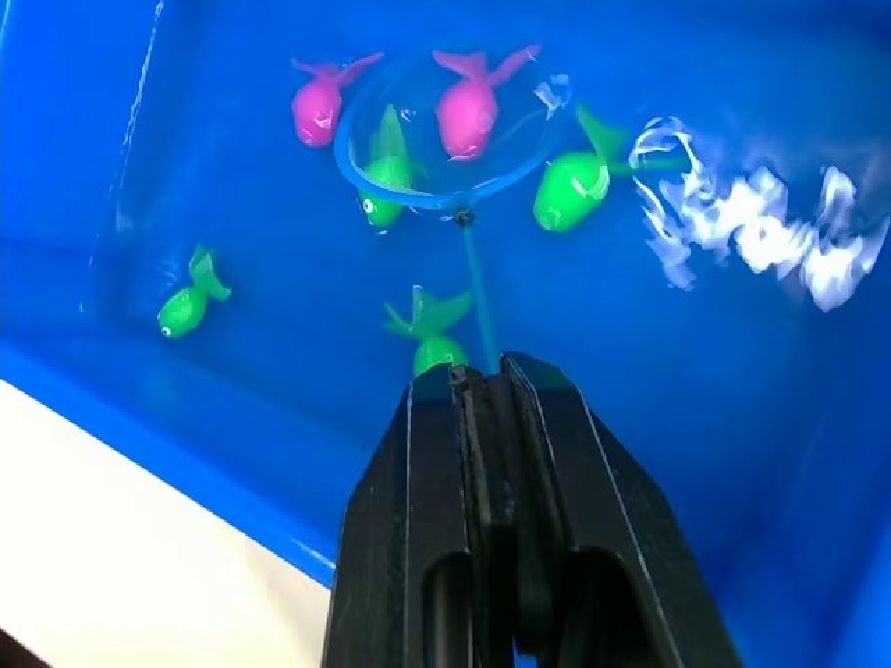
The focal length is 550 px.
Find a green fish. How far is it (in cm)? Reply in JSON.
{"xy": [184, 309], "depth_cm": 20.1}
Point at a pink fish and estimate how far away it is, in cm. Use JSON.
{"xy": [468, 107], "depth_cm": 15.3}
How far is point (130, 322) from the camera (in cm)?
21.9
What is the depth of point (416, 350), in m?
0.158
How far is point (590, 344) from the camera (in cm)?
14.7
